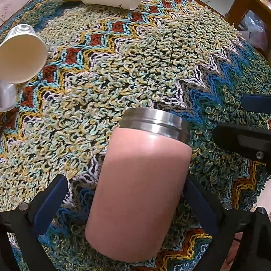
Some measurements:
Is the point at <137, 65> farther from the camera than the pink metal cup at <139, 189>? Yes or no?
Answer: Yes.
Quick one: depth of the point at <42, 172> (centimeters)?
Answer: 13.1 cm.
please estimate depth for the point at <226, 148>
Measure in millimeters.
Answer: 79 mm.
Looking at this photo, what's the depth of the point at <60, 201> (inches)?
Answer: 3.5 in.
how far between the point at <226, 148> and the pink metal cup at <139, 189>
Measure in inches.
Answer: 2.4 in.
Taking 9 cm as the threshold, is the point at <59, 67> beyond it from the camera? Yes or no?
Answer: Yes.
